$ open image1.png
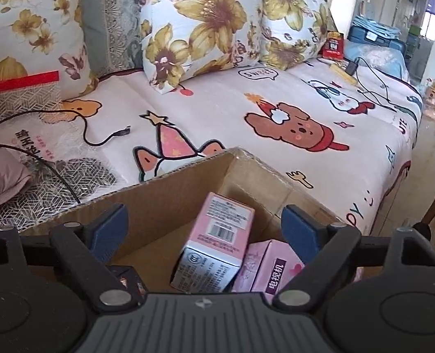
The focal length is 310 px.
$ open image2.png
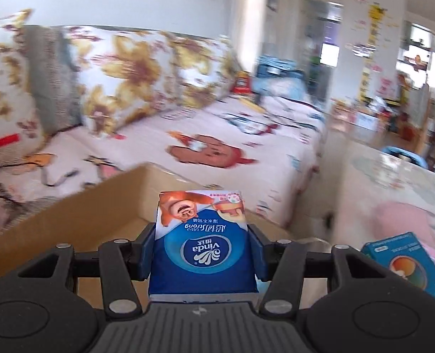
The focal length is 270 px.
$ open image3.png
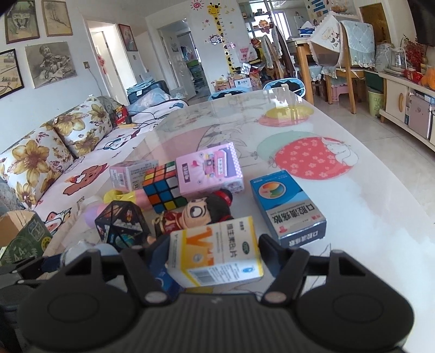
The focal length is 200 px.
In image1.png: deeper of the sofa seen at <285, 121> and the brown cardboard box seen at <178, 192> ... sofa
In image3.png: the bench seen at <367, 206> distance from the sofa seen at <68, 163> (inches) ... 51.8
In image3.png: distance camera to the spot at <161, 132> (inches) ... 24.9
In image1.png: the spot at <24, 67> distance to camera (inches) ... 16.6
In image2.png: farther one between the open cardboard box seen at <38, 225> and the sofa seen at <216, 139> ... sofa
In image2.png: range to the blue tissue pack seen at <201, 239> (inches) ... 4.5
